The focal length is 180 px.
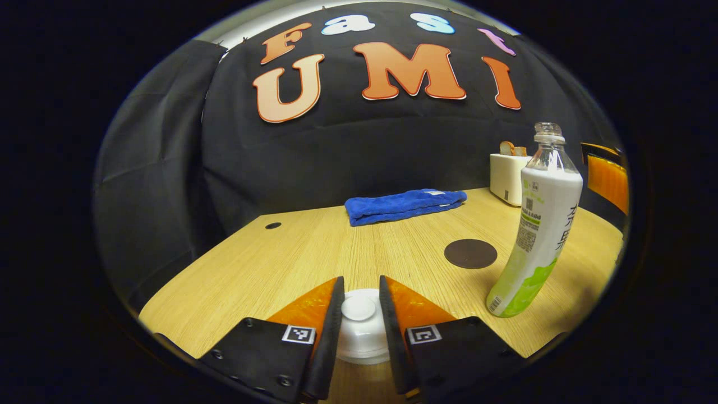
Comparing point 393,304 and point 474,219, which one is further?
point 474,219

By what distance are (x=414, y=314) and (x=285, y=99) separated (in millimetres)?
790

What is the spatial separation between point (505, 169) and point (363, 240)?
487 millimetres

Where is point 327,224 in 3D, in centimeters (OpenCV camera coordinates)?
(-10.1, 6.9, 55.7)

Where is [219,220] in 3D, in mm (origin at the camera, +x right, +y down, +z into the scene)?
(-703, 90, 696)

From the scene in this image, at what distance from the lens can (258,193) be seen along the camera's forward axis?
2.302 feet

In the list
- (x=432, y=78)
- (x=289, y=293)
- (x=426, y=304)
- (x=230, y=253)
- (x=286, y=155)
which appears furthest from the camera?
(x=286, y=155)

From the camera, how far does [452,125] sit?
50.8cm

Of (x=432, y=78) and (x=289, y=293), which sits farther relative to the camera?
(x=432, y=78)

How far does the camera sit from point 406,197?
0.571 metres

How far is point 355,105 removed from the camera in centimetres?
53.6

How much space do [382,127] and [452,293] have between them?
1.867 ft

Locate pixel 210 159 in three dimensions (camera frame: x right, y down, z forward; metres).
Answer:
(-0.707, -0.248, 0.609)

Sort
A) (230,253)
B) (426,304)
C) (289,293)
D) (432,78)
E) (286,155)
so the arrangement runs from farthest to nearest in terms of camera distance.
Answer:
1. (286,155)
2. (432,78)
3. (230,253)
4. (289,293)
5. (426,304)

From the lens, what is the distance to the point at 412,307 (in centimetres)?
9.5

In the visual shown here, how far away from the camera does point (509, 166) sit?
1.245 feet

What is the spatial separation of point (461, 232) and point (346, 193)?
17.25 inches

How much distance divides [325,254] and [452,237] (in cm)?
28.1

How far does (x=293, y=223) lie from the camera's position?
591 millimetres

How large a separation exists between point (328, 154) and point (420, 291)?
1.854 feet

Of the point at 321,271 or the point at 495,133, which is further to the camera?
the point at 495,133

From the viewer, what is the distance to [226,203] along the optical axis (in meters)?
0.703

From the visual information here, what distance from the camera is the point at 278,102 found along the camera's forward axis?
1.835ft
